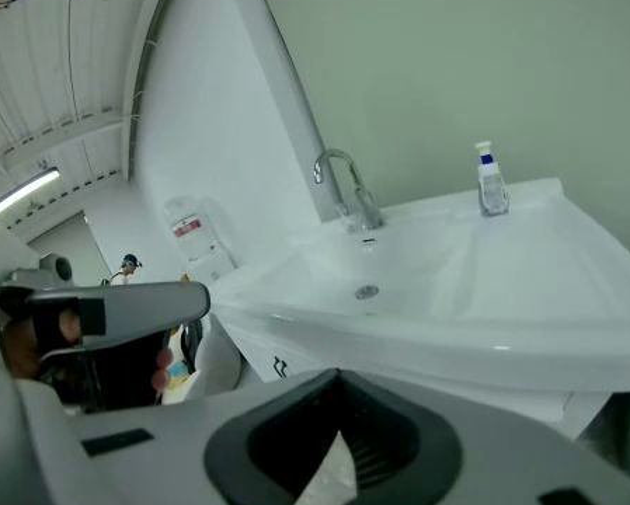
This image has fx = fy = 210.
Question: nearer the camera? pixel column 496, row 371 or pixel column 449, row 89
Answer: pixel column 496, row 371

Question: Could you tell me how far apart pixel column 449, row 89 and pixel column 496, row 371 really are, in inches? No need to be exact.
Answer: 29

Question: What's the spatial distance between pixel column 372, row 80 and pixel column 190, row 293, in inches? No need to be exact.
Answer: 33

